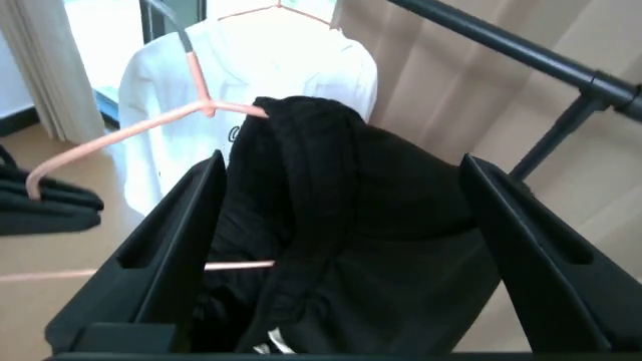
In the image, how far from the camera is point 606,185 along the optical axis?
1.955 ft

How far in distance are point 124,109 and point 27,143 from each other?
1305 millimetres

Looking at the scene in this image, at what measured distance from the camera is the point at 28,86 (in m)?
1.204

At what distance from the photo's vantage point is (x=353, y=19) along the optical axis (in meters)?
0.591

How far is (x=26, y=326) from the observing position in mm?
1003

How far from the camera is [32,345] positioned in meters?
0.977

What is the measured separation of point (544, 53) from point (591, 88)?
2.35 inches

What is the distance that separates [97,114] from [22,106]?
0.278m

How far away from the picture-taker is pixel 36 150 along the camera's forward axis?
1.376 m

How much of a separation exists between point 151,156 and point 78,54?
99.0 cm

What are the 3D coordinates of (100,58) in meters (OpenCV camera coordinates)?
(-1.028, -0.567, 1.510)

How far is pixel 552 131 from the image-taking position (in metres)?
0.387

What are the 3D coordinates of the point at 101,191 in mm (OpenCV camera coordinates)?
(-940, 49, 1390)

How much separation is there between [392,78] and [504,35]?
287mm

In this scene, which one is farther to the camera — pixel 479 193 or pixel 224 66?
pixel 224 66

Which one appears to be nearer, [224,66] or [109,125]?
[224,66]

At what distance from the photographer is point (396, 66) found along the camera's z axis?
62.2cm

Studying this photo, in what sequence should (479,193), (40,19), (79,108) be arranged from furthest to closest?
(79,108), (40,19), (479,193)

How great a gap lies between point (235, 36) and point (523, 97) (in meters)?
0.480

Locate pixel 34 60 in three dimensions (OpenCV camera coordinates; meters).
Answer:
(-1.014, -0.423, 1.142)

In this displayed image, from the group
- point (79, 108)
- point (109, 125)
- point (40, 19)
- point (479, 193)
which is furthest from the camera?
point (109, 125)

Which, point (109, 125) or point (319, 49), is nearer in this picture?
point (319, 49)

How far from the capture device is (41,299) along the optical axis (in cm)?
106.0
